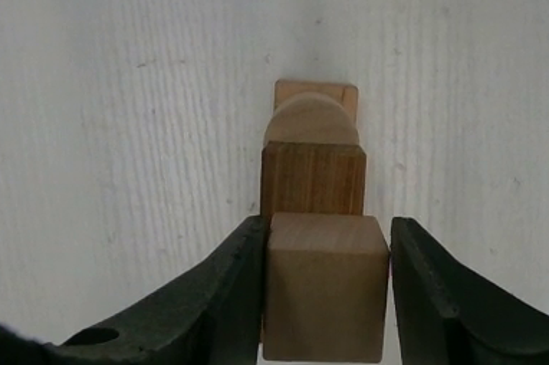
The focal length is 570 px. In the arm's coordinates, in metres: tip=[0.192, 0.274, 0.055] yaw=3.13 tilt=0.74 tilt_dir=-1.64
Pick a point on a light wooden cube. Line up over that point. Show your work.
Light wooden cube: at (326, 286)
Going straight down, the gripper lands at: (332, 214)
Gap right in the image: about -0.003 m
Gap up in the image: about -0.011 m
Image right, in the arm's axes = (cos(yaw), sin(yaw)) = (cos(3.13), sin(3.13)) = (-1.000, 0.012)
Image up, in the arm's axes = (-sin(yaw), cos(yaw)) = (-0.012, -1.000)
Move = gap right * image right + gap up * image up = -0.003 * (-1.000, 0.012) + (-0.011) * (-0.012, -1.000) = (0.003, 0.011) m
Target = tip + move = (0.192, 0.274) + (0.003, 0.011) = (0.195, 0.285) m
Length of the move = sqrt(0.003^2 + 0.011^2) = 0.011 m
Lined up before moving (within 0.02 m)? 0.011 < 0.02, so yes
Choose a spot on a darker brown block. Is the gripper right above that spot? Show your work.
Darker brown block: at (314, 180)
Going straight down, the gripper lands at: (332, 214)
Gap right in the image: about -0.005 m
Gap up in the image: about 0.007 m
Image right, in the arm's axes = (cos(yaw), sin(yaw)) = (cos(3.13), sin(3.13)) = (-1.000, 0.012)
Image up, in the arm's axes = (-sin(yaw), cos(yaw)) = (-0.012, -1.000)
Move = gap right * image right + gap up * image up = -0.005 * (-1.000, 0.012) + 0.007 * (-0.012, -1.000) = (0.005, -0.007) m
Target = tip + move = (0.192, 0.274) + (0.005, -0.007) = (0.197, 0.267) m
Length of the move = sqrt(0.005^2 + (-0.007)^2) = 0.009 m
Lined up (within 0.02 m)? 0.009 < 0.02, so yes
